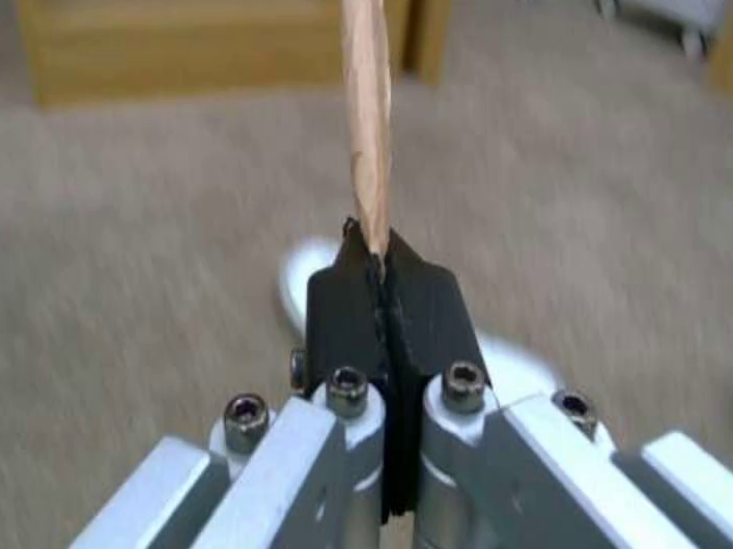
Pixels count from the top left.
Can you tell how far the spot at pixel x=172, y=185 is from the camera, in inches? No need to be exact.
24 inches from the camera.
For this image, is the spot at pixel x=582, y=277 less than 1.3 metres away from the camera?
Yes
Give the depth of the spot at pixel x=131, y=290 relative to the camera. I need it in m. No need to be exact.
It's about 0.47 metres away.
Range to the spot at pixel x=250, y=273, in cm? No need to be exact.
51 centimetres, roughly.
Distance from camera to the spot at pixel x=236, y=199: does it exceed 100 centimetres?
No
